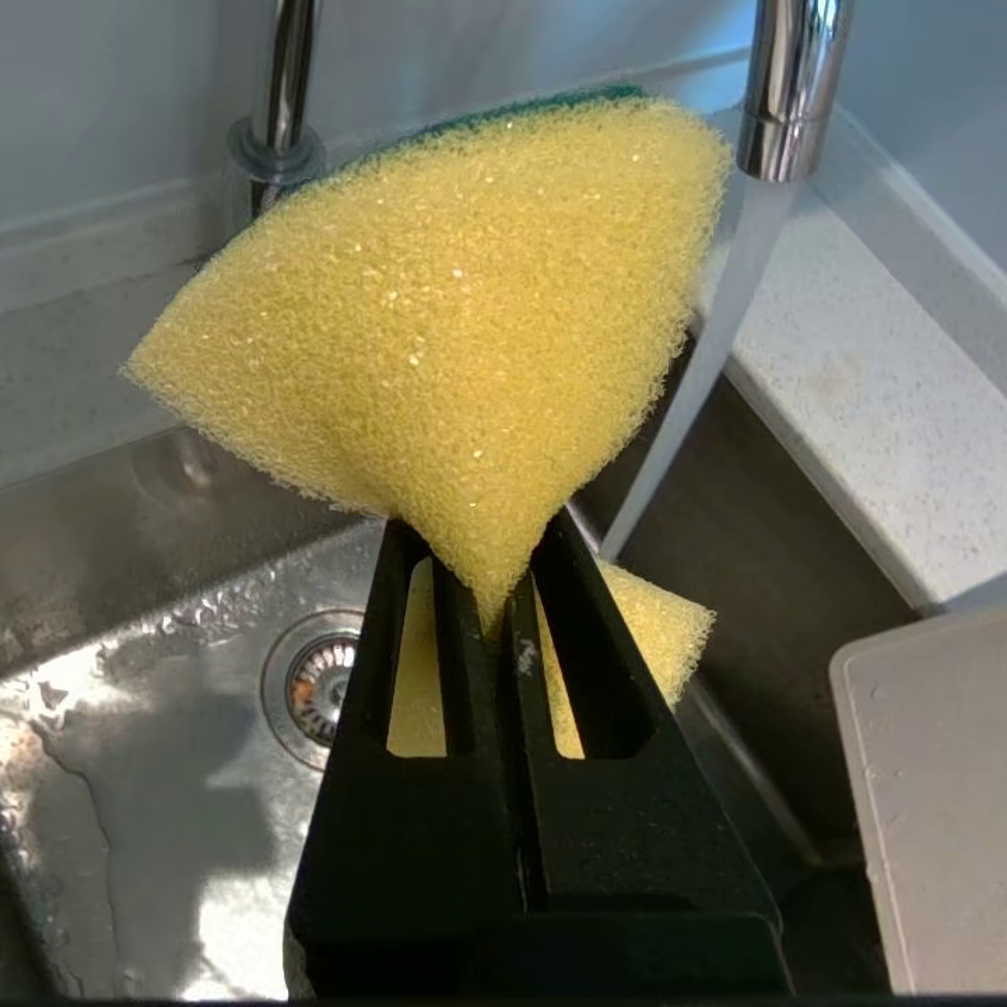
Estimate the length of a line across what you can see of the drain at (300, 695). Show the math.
Real span ≈ 9.2 cm
Opposite edges: (286, 750), (322, 612)
Span in the image = √((322 − 286)² + (750 − 612)²) = 143 px
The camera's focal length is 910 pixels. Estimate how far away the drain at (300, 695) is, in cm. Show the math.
Depth = focal length × real span / span in the image = 910 × 9.2 / 143 = 58.5 cm
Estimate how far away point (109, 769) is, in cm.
51.6
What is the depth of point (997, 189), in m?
0.490
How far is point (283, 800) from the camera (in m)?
0.530
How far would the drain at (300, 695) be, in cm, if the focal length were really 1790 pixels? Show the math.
Depth = focal length × real span / span in the image = 1790 × 9.2 / 143 = 115.2 cm
